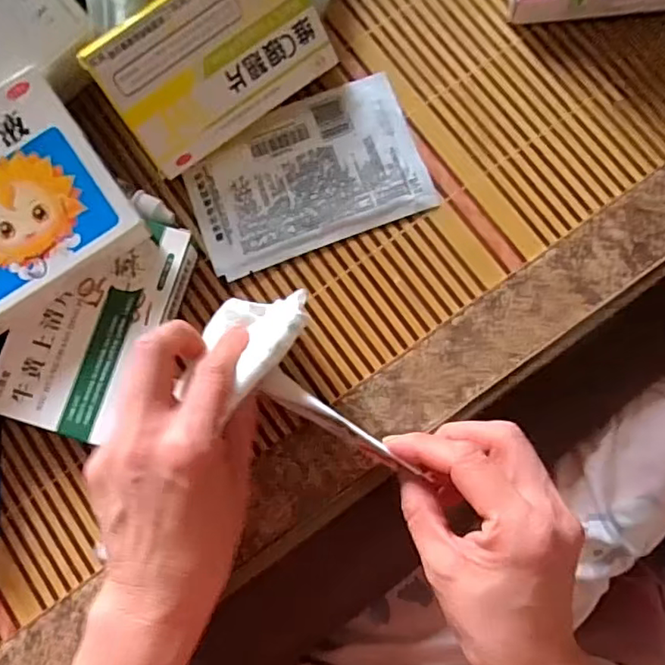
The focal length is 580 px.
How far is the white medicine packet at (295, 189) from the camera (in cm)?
35.3
